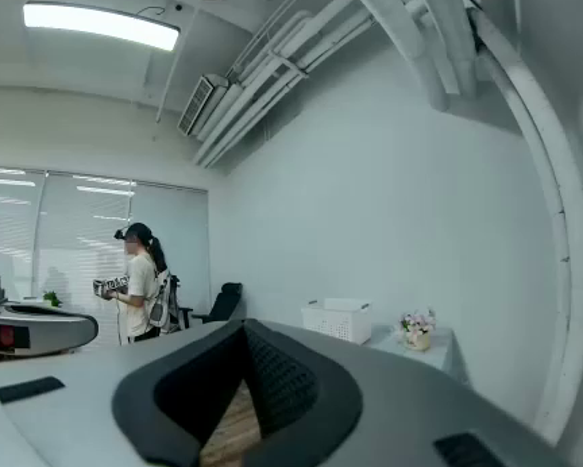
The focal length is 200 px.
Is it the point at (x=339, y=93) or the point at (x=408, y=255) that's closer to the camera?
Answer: point at (x=408, y=255)
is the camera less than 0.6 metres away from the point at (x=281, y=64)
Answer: no
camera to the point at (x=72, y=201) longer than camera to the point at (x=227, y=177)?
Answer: no
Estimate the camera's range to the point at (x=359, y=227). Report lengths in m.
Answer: 1.46
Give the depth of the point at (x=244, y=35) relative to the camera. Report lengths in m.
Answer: 1.52
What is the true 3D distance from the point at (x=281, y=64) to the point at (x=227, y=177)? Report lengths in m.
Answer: 1.89
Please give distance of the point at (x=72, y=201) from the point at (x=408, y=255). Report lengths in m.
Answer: 3.23
